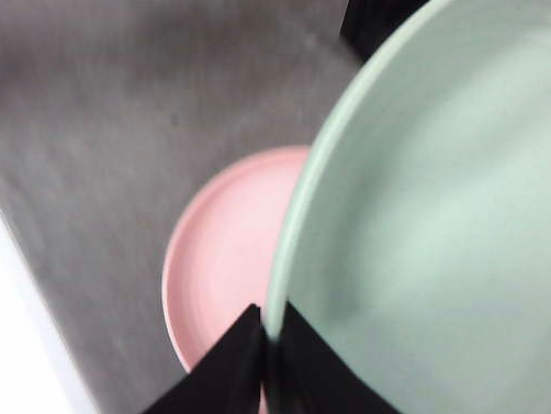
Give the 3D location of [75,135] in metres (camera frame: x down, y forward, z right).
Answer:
(-0.058, 0.400, -0.163)

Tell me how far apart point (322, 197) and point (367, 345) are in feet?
0.180

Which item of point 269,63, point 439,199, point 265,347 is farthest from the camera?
point 269,63

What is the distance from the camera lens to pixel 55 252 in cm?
38.0

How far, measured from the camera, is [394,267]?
6.21 inches

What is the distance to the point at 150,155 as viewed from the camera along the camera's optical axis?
400mm

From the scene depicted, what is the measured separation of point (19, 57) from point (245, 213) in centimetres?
23.3

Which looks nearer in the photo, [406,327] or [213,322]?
[406,327]

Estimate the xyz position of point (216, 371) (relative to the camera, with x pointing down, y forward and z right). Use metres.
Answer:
(0.029, 0.088, -0.010)

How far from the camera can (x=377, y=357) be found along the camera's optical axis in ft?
0.518

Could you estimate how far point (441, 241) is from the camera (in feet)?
0.531

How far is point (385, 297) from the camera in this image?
0.518 ft

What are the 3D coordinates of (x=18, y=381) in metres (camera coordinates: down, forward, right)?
(0.126, 0.357, -0.186)

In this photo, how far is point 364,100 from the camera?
0.110 metres

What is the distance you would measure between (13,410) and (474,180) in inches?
13.79

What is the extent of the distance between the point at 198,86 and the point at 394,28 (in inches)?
6.53

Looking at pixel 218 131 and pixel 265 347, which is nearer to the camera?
pixel 265 347

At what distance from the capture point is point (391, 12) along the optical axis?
0.381 meters

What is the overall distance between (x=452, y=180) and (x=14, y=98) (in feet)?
1.231

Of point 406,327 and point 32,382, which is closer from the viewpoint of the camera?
point 406,327

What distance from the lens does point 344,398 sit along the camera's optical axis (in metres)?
0.079

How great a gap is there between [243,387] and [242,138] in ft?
1.084

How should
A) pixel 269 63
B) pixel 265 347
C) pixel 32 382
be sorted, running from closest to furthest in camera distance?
pixel 265 347, pixel 32 382, pixel 269 63
